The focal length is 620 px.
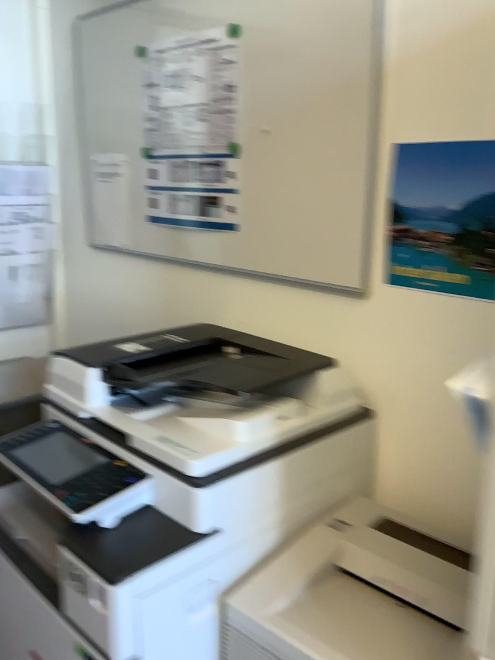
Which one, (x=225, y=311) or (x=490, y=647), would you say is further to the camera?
(x=225, y=311)

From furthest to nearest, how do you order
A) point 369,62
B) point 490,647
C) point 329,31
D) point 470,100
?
point 329,31
point 369,62
point 470,100
point 490,647

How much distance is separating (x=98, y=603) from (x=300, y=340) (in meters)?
0.78

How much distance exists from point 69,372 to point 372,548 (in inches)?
33.2

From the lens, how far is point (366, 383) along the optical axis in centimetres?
140

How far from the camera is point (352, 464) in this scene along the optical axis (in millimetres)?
1344

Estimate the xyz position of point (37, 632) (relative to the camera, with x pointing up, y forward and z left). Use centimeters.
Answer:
(-64, 133, 45)

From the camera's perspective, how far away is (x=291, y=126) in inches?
57.5

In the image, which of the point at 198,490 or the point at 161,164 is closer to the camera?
the point at 198,490

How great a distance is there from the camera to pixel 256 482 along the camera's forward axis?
3.97ft

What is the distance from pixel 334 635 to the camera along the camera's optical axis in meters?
0.99

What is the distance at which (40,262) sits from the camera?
2300 mm

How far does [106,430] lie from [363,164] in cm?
75

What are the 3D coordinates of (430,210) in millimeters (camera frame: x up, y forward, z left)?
(236, 1218, -361)

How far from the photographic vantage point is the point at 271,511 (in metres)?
1.19

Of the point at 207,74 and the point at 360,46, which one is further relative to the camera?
the point at 207,74

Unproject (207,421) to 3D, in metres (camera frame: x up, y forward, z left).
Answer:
(-0.18, 1.22, 0.08)

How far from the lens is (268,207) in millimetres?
1546

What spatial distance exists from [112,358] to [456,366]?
768 mm

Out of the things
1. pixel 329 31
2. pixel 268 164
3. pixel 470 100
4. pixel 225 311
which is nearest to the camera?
pixel 470 100

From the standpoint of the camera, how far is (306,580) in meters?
1.14

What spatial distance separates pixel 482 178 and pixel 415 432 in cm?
56

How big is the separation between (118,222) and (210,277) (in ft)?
1.54
